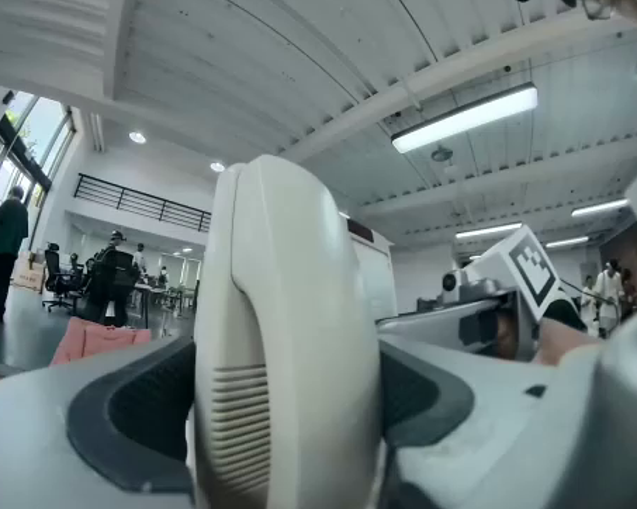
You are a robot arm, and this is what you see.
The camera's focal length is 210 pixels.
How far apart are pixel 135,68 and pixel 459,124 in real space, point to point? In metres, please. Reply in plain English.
The 3D distance between pixel 135,68 and pixel 459,124 comes to 2.66 meters.
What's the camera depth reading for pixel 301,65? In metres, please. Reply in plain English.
The range from the camera to pixel 301,65 is 1.22 meters.
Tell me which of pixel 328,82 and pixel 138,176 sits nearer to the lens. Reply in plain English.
Between pixel 328,82 and pixel 138,176, the one that comes first in depth is pixel 328,82.
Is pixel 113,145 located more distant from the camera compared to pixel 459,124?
yes
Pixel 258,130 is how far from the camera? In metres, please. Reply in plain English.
The estimated depth of pixel 258,130 from the camera is 1.92 meters.
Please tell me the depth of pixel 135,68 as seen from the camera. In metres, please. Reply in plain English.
The scene depth at pixel 135,68 is 0.93 meters.
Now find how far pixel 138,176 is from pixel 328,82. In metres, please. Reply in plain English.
distance from pixel 328,82 to pixel 138,176 is roughly 7.30 meters
